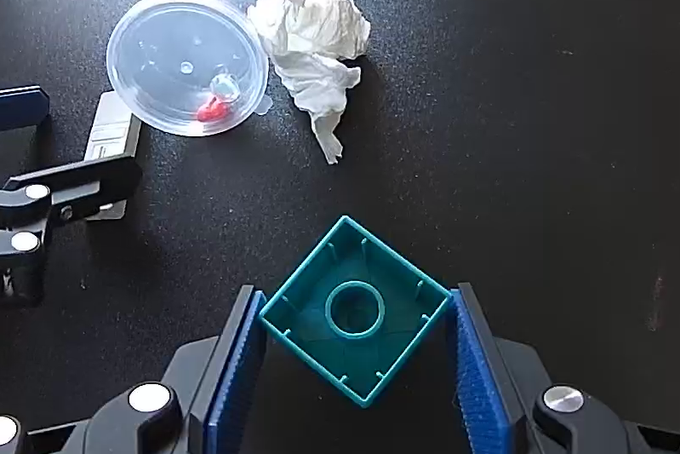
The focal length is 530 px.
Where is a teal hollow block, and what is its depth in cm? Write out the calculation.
Location: (354, 309)
Opposite edges: (300, 265), (410, 354)
Size in the image = √((410 - 300)² + (354 - 265)²) = 141 px
True size ≈ 3.1 cm
Depth = focal length · true size / size in the image = 530 · 3.1 / 141 = 11.7 cm
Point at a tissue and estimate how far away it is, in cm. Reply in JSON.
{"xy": [307, 25], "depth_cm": 18.2}
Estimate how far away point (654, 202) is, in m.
0.17
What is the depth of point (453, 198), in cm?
17.7
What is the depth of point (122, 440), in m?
0.07
